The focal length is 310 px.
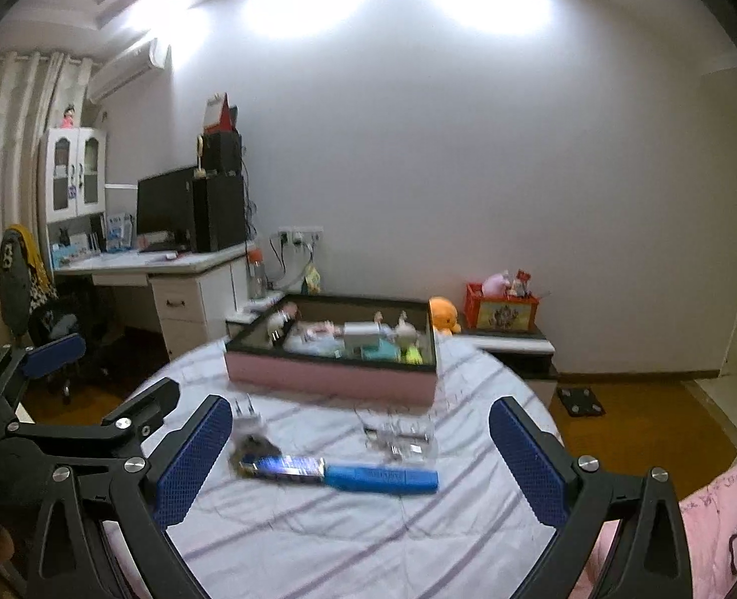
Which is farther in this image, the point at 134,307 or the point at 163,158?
the point at 134,307

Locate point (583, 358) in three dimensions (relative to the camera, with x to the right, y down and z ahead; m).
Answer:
(1.289, 0.337, 1.490)

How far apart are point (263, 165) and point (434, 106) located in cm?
90.9

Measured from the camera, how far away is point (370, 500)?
22.2 centimetres

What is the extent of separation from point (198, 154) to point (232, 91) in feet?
1.725

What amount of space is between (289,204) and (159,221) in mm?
795

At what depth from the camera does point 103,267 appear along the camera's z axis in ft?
3.767

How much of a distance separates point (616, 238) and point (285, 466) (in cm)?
184.4

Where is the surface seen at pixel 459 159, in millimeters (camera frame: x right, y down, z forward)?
(433, -664, 1308)

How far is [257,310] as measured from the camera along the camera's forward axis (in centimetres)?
137.4

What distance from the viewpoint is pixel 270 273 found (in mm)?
1597

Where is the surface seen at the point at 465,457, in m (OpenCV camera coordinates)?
(0.098, 0.156, 0.267)

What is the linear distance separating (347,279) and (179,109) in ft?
5.039

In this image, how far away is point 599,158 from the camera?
1.164 m

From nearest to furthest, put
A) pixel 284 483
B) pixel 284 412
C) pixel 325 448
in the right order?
1. pixel 284 483
2. pixel 325 448
3. pixel 284 412

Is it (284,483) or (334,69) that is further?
(334,69)

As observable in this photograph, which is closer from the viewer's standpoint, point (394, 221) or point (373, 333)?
point (373, 333)

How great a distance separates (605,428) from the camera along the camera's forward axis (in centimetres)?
110.5

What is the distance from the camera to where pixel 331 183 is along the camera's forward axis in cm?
142.5

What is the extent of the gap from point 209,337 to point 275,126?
109.4 centimetres

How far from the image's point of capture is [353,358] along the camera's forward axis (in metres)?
0.356

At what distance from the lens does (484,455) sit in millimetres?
267

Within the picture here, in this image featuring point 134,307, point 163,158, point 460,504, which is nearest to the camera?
point 460,504
